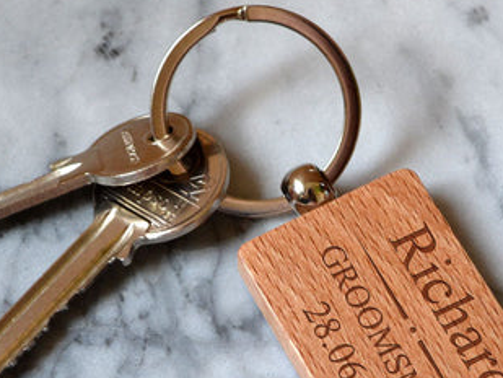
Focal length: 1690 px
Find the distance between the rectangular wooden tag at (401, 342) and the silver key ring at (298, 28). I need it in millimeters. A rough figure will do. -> 53 millimeters
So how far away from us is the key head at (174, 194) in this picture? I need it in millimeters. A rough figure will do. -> 267 millimeters
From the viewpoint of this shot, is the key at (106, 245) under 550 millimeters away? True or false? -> true
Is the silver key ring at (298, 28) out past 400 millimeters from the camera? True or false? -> false
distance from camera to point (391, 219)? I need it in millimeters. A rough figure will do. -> 260 millimeters
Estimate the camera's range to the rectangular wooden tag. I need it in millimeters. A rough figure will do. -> 253 millimeters
